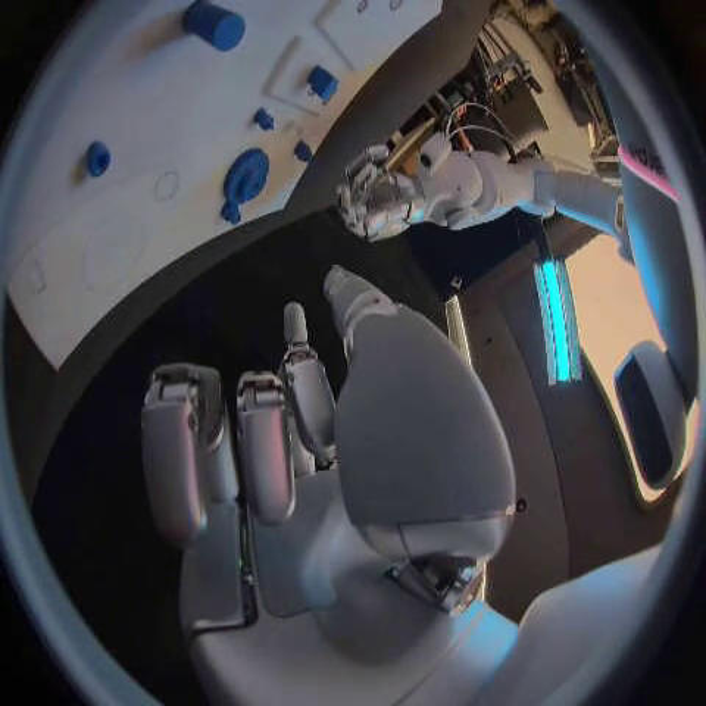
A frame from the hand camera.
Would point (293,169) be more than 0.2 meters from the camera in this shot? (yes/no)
yes

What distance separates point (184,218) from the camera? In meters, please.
About 0.148 meters from the camera.

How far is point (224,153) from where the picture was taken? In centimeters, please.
The camera is 13.3 centimeters from point (224,153).

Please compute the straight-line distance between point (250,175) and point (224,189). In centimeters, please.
I'd say 3.3 centimeters.

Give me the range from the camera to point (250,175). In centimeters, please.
Roughly 17.5 centimeters.

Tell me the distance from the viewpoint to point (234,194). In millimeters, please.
Point (234,194) sits about 181 millimeters away.

